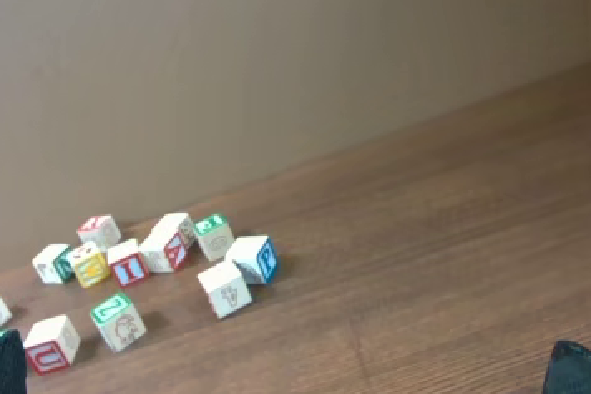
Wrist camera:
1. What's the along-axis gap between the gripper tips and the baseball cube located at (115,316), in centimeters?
26.7 cm.
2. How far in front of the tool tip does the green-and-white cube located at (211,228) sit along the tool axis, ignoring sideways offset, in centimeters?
36.2 cm.
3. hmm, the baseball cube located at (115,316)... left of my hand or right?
Left.
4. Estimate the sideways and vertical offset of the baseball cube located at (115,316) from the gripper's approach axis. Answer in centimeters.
13.7 cm to the left / 21.3 cm down.
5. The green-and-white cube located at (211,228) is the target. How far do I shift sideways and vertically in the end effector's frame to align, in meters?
0.071 m to the left / 0.188 m down.
